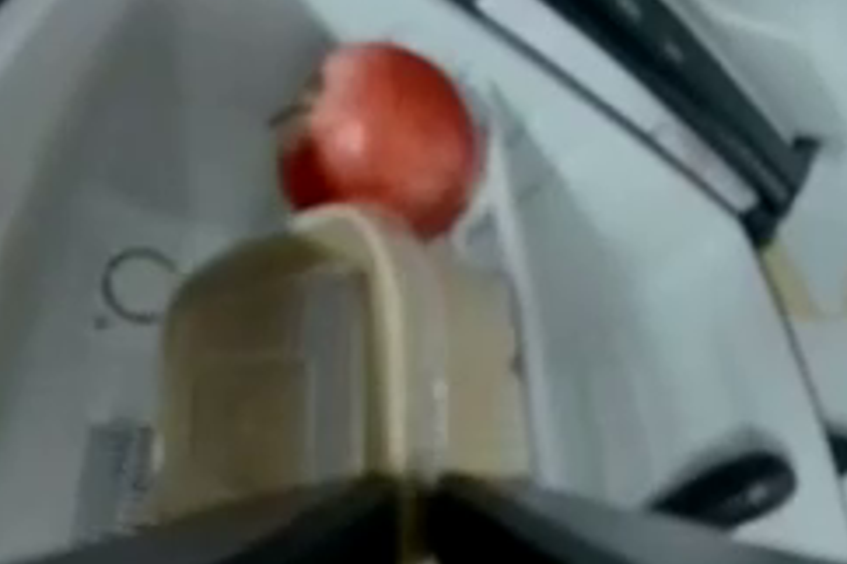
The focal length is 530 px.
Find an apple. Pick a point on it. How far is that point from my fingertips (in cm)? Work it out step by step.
Where the fingertips would meet: pixel (444, 459), depth ≈ 11.0 cm
Apple: pixel (376, 138), depth ≈ 17.8 cm
Ahead = object depth - fingertip depth = 17.8 - 11.0 = 6.8 cm
Right of the fingertips ≈ -1.9 cm
Down from the fingertips ≈ -8.0 cm
Total distance = √(ahead² + right² + down²) = √(6.8² + (-1.9)² + (-8.0)²) = 10.7 cm
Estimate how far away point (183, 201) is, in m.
0.300
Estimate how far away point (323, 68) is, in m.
0.194
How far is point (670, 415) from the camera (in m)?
0.343
